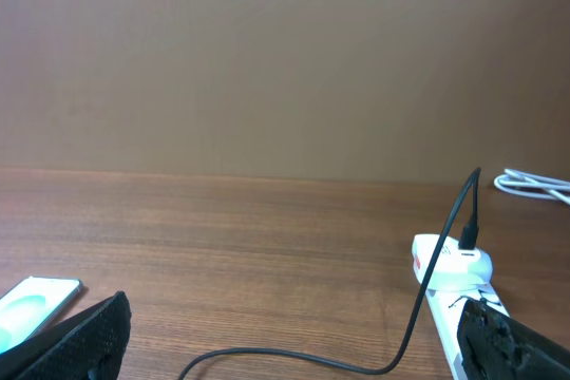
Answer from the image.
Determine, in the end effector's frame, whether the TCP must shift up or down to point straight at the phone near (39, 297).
down
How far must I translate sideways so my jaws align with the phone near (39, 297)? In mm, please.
262 to the left
